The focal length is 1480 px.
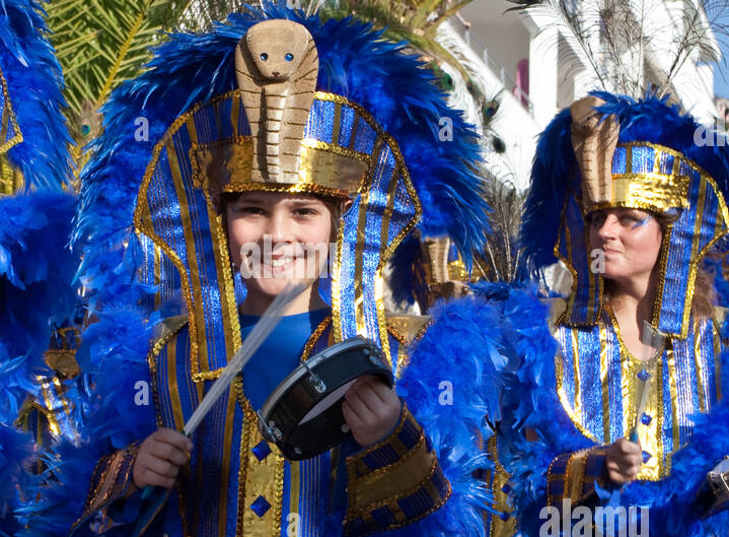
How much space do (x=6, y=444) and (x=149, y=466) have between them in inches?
12.2

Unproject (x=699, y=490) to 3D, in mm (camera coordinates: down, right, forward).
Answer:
(588, 884, 3957)

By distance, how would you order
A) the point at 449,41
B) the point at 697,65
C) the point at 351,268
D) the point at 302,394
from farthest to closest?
the point at 449,41 → the point at 697,65 → the point at 351,268 → the point at 302,394

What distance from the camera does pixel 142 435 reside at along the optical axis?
3.03 m

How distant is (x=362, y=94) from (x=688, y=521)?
1.62 meters

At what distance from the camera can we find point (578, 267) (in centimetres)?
443

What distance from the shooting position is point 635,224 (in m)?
4.26

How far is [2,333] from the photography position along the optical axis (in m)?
3.11

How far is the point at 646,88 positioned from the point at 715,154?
416 mm

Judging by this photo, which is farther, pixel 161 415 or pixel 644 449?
pixel 644 449

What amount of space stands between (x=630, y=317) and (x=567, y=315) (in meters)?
0.18

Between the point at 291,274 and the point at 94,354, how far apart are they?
536mm

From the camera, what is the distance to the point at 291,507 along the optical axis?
2.89 meters

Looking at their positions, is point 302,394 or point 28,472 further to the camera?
point 28,472

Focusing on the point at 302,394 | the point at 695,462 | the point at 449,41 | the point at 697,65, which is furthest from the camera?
the point at 449,41

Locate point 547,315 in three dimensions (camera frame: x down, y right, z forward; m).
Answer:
(0.14, 0.53, 4.38)

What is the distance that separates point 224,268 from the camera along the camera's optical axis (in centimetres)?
300

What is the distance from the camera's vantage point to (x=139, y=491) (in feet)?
9.53

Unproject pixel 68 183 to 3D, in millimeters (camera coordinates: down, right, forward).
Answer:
(-199, -690, 3441)

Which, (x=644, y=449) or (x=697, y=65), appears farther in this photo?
(x=697, y=65)

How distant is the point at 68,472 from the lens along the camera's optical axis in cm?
310

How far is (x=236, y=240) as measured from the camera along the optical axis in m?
2.99

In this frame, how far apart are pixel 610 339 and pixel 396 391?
1490mm
